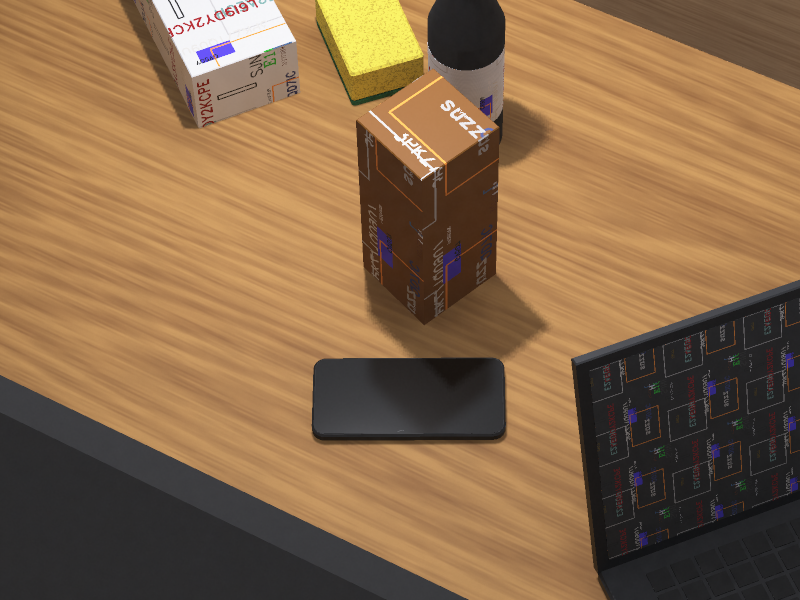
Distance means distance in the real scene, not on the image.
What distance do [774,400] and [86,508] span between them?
556 millimetres

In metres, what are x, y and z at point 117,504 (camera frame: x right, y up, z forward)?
(-0.155, -0.112, 1.339)

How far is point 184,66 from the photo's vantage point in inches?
76.96

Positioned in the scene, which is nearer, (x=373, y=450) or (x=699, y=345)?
(x=699, y=345)

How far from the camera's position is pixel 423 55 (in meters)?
2.036

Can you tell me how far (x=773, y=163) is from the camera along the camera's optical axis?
6.448ft

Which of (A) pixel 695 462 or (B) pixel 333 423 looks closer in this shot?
(A) pixel 695 462

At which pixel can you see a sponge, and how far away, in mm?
[370, 46], 1989 mm

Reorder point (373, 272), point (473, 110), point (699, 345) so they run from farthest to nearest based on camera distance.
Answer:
1. point (373, 272)
2. point (473, 110)
3. point (699, 345)

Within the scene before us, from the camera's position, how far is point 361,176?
1.814 m

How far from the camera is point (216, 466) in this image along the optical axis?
71.45 inches

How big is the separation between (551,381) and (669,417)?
187 mm

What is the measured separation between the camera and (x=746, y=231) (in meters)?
1.928

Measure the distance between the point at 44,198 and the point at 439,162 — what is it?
1.257 ft

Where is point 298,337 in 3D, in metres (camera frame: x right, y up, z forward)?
(-0.078, -0.029, 1.879)

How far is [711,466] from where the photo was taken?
1.723 metres

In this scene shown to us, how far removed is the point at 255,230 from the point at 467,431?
254mm

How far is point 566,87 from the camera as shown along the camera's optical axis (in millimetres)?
2014
